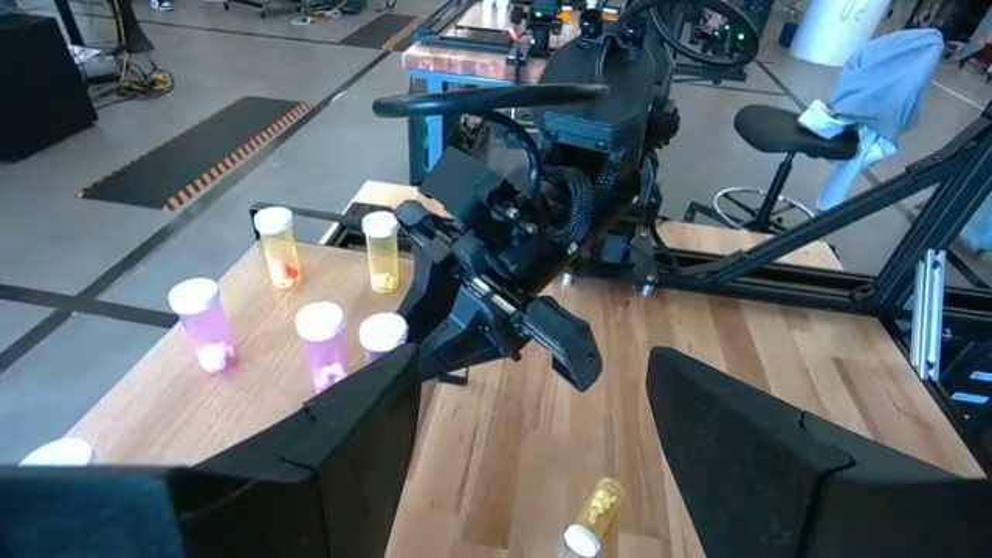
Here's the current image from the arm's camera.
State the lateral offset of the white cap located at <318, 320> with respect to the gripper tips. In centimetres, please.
Maybe 11.5 centimetres left.
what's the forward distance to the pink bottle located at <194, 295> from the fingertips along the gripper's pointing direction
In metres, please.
Estimated 0.183 metres.
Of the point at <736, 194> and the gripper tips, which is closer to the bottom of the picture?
The gripper tips are nearer the bottom of the picture than the point at <736, 194>.
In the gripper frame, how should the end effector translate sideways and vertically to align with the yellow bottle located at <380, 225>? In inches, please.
To center the yellow bottle located at <380, 225> on the tool axis, the gripper moves 3.9 inches left and 1.2 inches down.
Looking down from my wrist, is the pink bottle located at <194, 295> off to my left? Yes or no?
yes
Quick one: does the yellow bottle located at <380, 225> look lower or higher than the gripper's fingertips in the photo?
The yellow bottle located at <380, 225> is higher in the photo.
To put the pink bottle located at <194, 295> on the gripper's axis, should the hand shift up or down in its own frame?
For pointing at the pink bottle located at <194, 295>, the required vertical shift in the end effector's frame is down.
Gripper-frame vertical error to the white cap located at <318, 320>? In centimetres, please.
The TCP, moving up or down in the gripper's frame to center on the white cap located at <318, 320>, needs to go 6.4 centimetres down.
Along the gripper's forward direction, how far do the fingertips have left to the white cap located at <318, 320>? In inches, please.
Around 6.6 inches forward.
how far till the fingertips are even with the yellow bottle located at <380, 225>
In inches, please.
About 10.5 inches.
